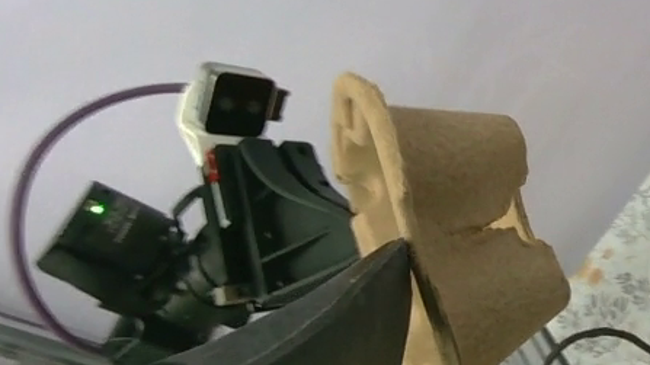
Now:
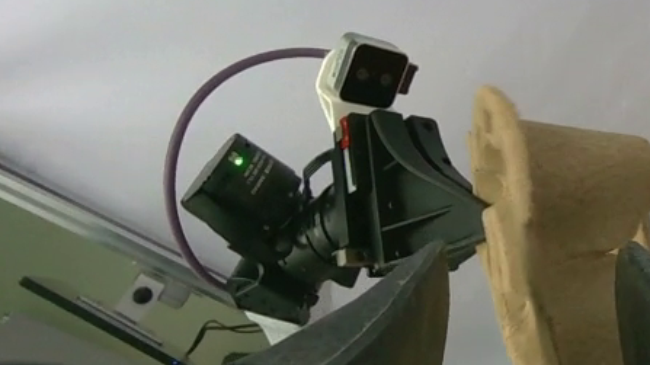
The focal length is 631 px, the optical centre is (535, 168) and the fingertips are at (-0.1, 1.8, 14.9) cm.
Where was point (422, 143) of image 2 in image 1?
[297, 167]
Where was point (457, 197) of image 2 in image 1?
[335, 216]
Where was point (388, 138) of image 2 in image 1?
[260, 166]
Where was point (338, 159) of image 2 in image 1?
[207, 194]
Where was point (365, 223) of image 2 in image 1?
[243, 257]
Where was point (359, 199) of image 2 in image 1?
[235, 233]
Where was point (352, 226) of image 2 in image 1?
[229, 262]
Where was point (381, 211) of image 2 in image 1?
[259, 242]
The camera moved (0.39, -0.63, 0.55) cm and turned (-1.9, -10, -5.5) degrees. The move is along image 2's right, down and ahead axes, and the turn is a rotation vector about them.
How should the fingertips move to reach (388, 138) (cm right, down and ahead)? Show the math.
Match in image 1: (260, 166)
Lens distortion: too large to triangulate
Depth by eye ~ 37.9 cm
Right of the camera = (x - centre x) * depth / focal length = (388 - 535) * 37.9 / 631 = -8.8 cm
Down from the camera = (y - centre y) * depth / focal length = (138 - 168) * 37.9 / 631 = -1.8 cm
Offset = (right, down, depth) - fingertips = (-8.8, -1.8, 37.9) - (-0.1, 1.8, 14.9) = (-8.7, -3.6, 23.0) cm
Would closing now pinch that exact spot? no
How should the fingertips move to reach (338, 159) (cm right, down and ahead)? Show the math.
Match in image 1: (207, 194)
Lens distortion: too large to triangulate
Depth by eye ~ 38.8 cm
Right of the camera = (x - centre x) * depth / focal length = (338 - 535) * 38.8 / 631 = -12.1 cm
Down from the camera = (y - centre y) * depth / focal length = (159 - 168) * 38.8 / 631 = -0.6 cm
Offset = (right, down, depth) - fingertips = (-12.1, -0.6, 38.8) - (-0.1, 1.8, 14.9) = (-12.0, -2.4, 23.9) cm
Would closing now pinch that exact spot? no
